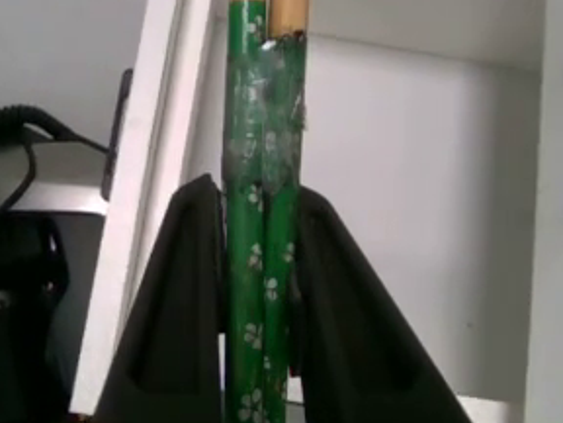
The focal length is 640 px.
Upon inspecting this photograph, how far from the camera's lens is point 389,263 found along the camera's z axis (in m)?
0.533

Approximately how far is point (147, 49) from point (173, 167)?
0.072 meters

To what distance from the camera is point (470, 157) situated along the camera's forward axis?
21.96 inches

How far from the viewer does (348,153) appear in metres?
0.551

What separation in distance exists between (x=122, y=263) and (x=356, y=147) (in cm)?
28.2

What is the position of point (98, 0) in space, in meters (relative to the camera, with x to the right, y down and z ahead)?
(-0.276, -0.315, 0.926)

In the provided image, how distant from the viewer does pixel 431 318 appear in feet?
1.727

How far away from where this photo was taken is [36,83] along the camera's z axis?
2.928 ft

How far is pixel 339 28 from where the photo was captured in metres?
0.552

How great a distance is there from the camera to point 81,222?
25.67 inches

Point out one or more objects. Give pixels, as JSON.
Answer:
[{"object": "chopsticks", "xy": [262, 98]}]

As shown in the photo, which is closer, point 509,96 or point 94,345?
point 94,345

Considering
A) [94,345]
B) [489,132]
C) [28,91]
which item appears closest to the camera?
[94,345]

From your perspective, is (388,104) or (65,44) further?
(65,44)

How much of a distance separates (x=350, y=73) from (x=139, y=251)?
29.5cm

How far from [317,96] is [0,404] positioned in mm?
439

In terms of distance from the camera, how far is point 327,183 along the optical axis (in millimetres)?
543

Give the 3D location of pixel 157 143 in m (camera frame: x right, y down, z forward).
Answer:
(-0.077, -0.041, 0.382)
